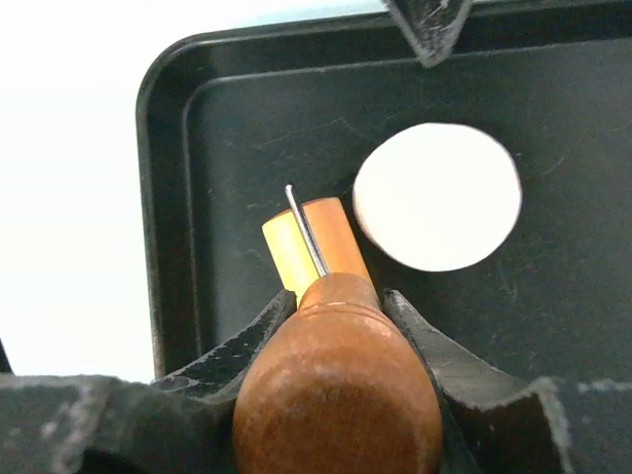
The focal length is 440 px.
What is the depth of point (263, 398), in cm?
6.3
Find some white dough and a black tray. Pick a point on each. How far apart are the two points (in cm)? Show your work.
White dough: pixel (437, 184), depth ≈ 22.0 cm
Black tray: pixel (619, 89), depth ≈ 21.4 cm
Difference in the image plane ≈ 9.9 cm
Depth difference = 22.0 - 21.4 = 0.6 cm
Total distance = √(difference in the image plane² + depth difference²) = √(9.9² + 0.6²) = 9.9 cm
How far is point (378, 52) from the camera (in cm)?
22.3
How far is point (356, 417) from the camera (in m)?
0.06
